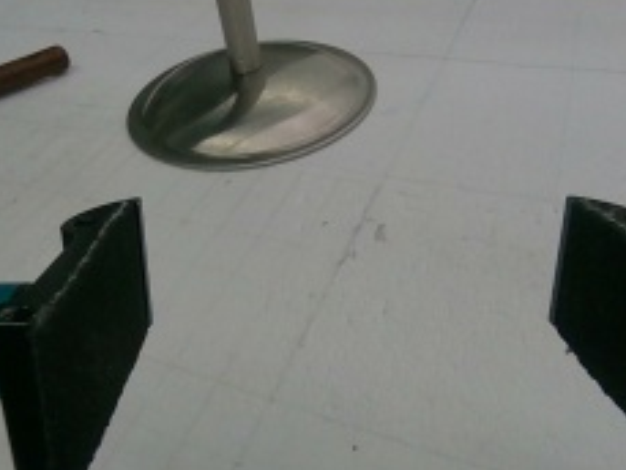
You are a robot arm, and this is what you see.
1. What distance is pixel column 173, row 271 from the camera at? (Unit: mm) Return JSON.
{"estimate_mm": 247}
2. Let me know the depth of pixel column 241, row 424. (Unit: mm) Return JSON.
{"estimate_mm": 192}
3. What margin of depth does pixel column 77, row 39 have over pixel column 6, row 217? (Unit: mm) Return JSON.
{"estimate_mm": 165}
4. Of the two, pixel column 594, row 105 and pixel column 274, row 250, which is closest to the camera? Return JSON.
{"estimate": "pixel column 274, row 250"}
